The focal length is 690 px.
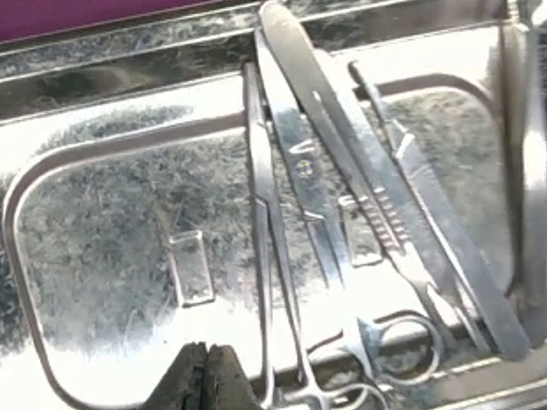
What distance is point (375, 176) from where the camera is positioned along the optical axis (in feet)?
0.769

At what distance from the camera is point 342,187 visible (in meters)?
0.233

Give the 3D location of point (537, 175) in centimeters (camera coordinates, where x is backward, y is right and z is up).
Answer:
(-24.2, 9.2, 1.0)

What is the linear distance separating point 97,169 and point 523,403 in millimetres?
176

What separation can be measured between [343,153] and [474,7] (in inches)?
2.53

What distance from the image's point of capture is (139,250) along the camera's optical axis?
0.740ft

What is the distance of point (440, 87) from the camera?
23.4 cm

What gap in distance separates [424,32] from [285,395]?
133 mm

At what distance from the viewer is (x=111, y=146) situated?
0.719 feet

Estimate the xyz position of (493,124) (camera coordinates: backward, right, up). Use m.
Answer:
(-0.239, 0.075, 0.027)

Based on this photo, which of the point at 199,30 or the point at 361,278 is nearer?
the point at 199,30

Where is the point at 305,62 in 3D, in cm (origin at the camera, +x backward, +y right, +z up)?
(-22.5, 1.0, 4.6)

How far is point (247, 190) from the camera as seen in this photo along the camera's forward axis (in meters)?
0.228

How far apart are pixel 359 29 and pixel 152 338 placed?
4.87 inches

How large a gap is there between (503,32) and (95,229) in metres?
0.151

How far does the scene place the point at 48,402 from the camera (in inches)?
8.99

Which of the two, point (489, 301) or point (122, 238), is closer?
point (122, 238)

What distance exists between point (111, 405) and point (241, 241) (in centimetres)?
7.3

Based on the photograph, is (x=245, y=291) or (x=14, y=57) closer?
(x=14, y=57)

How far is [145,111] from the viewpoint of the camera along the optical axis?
21.9 cm

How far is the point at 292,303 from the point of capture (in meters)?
0.237
